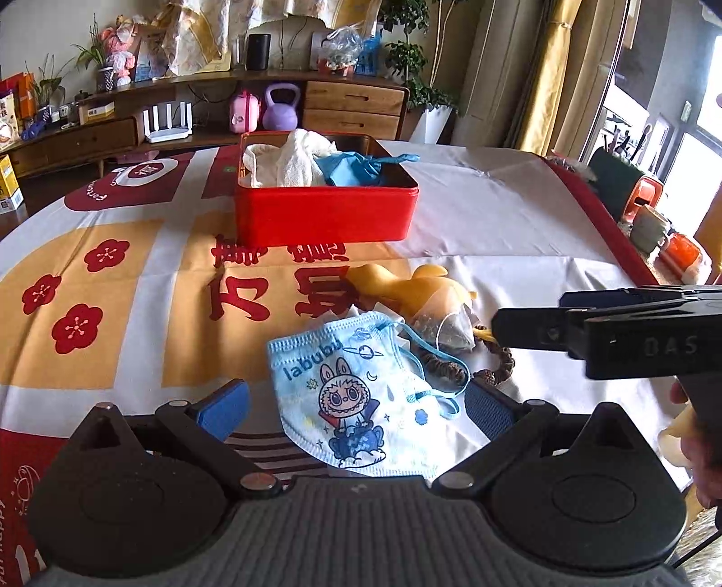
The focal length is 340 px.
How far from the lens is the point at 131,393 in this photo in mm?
187

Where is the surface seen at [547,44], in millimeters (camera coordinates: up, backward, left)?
(1318, -1149, -980)

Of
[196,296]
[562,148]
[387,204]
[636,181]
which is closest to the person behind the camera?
[196,296]

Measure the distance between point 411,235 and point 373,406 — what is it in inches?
9.57

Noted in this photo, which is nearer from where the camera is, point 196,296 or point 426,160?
point 196,296

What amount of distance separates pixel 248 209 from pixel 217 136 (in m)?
1.54

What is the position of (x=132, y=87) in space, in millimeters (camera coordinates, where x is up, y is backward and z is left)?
(1060, -1151, 1121)

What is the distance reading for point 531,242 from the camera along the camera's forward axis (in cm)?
42.7

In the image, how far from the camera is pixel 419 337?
0.24 metres

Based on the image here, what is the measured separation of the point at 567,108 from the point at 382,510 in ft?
6.71

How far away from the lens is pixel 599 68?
111.7 centimetres

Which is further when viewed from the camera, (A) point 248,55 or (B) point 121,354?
(A) point 248,55

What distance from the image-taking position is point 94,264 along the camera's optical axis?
0.27 meters

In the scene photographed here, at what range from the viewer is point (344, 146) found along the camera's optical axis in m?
0.45

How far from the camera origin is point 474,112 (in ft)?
5.37

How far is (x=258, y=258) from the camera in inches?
12.18

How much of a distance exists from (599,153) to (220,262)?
79.0 cm

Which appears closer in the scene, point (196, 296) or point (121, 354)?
point (121, 354)

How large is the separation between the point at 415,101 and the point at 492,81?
480 mm

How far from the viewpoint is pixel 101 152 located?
1234 millimetres

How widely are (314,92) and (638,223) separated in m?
1.46

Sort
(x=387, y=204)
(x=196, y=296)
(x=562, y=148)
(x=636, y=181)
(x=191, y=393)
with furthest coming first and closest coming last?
1. (x=562, y=148)
2. (x=636, y=181)
3. (x=387, y=204)
4. (x=196, y=296)
5. (x=191, y=393)

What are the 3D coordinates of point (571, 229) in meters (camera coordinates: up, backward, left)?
(0.118, -0.475, -0.359)
